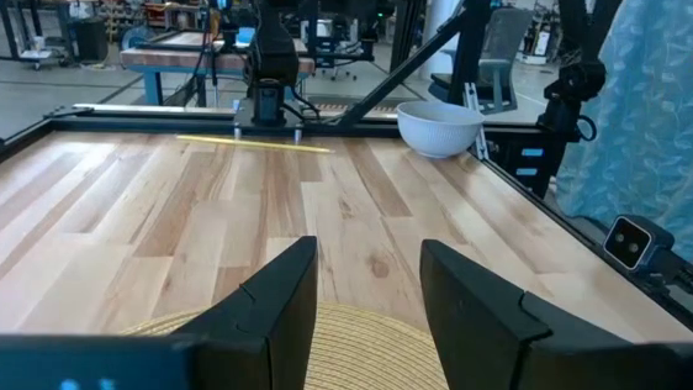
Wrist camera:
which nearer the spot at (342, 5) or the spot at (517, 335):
The spot at (517, 335)
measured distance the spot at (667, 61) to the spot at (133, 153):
74.3 inches
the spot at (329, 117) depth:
31.0 inches
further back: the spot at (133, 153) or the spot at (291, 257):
The spot at (133, 153)
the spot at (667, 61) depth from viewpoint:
60.9 inches
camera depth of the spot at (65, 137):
26.2 inches
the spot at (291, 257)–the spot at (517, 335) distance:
1.9 inches
